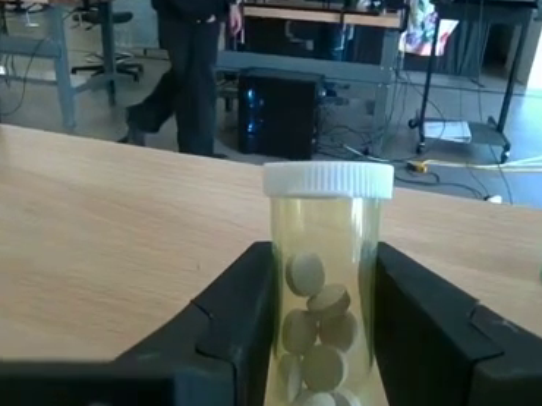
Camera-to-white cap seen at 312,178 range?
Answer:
9.6 cm.
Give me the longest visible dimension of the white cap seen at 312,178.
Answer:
2.8 cm.
